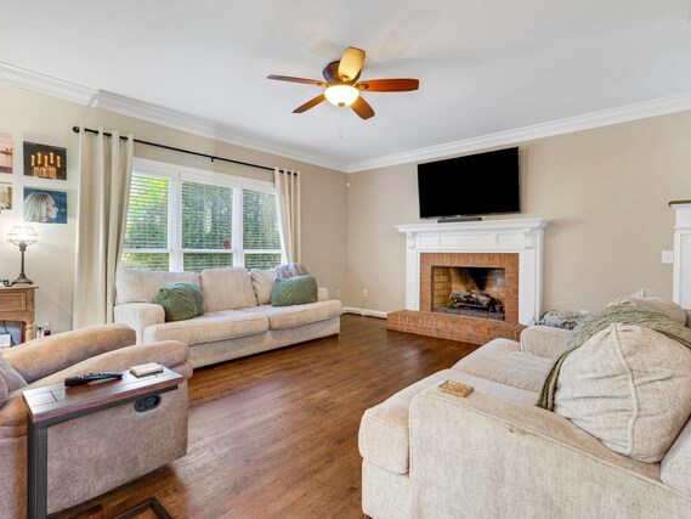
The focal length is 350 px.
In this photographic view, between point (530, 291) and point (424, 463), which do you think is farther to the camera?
point (530, 291)

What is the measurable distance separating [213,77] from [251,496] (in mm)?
3231

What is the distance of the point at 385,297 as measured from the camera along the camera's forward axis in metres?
5.88

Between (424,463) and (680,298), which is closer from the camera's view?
(424,463)

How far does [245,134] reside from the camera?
15.5 feet

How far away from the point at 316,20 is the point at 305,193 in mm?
3312

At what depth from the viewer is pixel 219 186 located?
462cm

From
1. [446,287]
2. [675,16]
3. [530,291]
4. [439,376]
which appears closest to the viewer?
[439,376]

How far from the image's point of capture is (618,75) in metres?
3.16

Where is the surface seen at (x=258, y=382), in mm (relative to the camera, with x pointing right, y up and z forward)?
(-733, -1023, 2949)

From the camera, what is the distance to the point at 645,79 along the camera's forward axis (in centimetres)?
322

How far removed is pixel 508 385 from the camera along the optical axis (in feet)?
5.88

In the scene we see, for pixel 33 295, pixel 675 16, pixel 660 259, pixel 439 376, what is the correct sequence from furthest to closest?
pixel 660 259, pixel 33 295, pixel 675 16, pixel 439 376

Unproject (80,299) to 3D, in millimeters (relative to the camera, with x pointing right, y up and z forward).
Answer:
(-2583, -390, 3415)

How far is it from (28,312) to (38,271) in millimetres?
541

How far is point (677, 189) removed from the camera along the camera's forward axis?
3.63m

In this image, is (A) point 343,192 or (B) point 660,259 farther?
(A) point 343,192

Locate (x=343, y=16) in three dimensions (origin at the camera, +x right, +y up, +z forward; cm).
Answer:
(-2, 160, 233)

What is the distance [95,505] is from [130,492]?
0.13 metres

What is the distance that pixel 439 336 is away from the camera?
4.50 meters

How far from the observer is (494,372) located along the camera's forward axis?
194 centimetres

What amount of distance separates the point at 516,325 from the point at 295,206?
3.36 meters

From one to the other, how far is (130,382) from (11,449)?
444 mm
